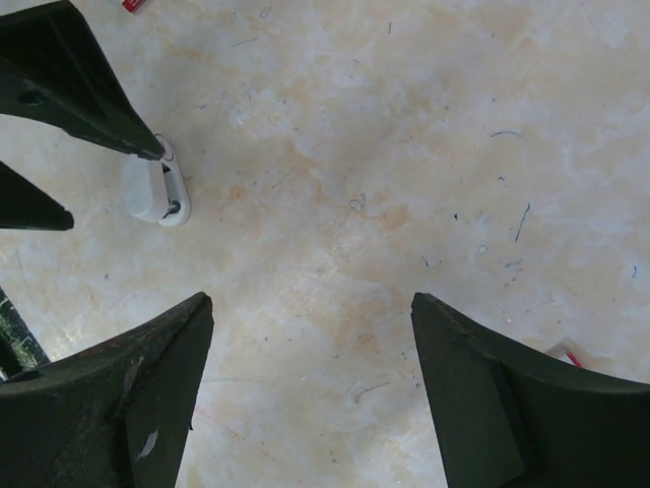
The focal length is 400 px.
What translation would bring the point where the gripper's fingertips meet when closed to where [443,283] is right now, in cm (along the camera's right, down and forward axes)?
(7.8, 0.2, 10.0)

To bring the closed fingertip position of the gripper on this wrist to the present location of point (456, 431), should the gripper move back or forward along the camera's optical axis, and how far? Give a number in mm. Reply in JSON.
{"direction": "back", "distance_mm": 46}

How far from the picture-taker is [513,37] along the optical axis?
0.800 ft

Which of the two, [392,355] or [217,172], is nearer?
[392,355]

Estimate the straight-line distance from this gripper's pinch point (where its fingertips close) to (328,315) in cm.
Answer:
11.9

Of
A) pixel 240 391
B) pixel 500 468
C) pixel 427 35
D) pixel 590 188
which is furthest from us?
pixel 240 391

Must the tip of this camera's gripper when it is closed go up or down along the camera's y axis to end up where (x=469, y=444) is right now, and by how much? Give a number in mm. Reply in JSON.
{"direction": "down", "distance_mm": 27}

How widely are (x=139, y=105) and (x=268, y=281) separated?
0.172m

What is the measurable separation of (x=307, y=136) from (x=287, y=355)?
150 mm

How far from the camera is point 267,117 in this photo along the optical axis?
0.918 feet

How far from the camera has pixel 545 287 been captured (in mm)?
235

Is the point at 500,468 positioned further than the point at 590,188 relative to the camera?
No

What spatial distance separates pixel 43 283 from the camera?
0.321 meters

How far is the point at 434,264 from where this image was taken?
0.822 feet

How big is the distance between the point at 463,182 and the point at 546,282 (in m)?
0.077

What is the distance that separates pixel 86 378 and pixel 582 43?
0.965 ft

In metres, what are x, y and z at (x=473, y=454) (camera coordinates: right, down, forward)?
(0.035, 0.049, 0.093)

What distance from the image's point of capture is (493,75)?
0.806 feet

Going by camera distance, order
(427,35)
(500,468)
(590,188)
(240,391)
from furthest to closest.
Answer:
(240,391) > (427,35) > (590,188) > (500,468)

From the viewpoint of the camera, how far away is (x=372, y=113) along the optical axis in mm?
263

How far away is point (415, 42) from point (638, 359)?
232 millimetres

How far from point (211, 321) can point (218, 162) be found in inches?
6.64

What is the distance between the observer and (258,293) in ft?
0.910

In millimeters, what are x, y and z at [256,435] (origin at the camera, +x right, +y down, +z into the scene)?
(-47, 130, 274)

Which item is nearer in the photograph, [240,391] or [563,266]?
[563,266]

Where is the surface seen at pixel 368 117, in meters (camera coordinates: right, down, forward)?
(0.029, -0.086, 0.263)

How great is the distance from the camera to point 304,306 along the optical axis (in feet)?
0.884
